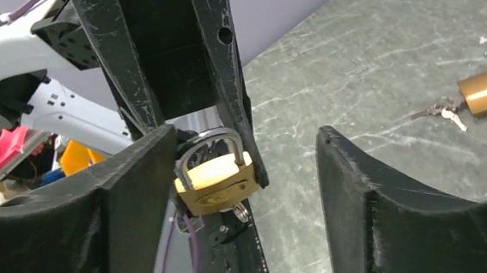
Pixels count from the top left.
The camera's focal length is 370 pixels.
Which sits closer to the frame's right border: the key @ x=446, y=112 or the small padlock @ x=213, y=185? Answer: the key
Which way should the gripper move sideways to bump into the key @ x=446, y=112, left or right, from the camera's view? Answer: right
